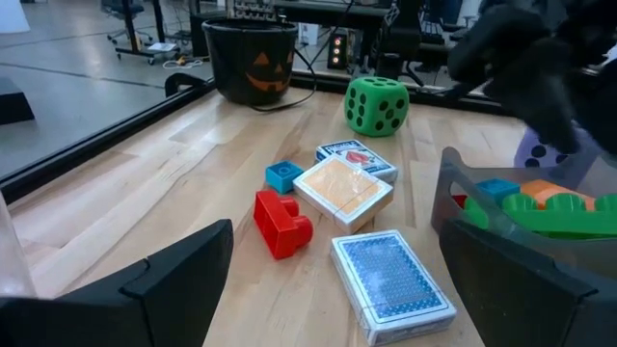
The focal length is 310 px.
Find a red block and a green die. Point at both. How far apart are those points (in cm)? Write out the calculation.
Red block: pixel (285, 227), depth ≈ 27.2 cm
Green die: pixel (378, 95), depth ≈ 48.4 cm
Offset in the image plane ≈ 21.1 cm
Depth offset = 48.4 - 27.2 = 21.2 cm
Distance = sqrt(offset in the image plane^2 + depth offset^2) = sqrt(21.1^2 + 21.2^2) = 29.9 cm
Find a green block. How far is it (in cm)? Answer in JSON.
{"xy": [562, 222], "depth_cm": 24.6}
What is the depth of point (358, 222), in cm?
31.2
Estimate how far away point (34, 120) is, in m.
2.31
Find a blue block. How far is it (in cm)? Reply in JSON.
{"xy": [283, 172], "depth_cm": 37.4}
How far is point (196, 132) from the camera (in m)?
0.49
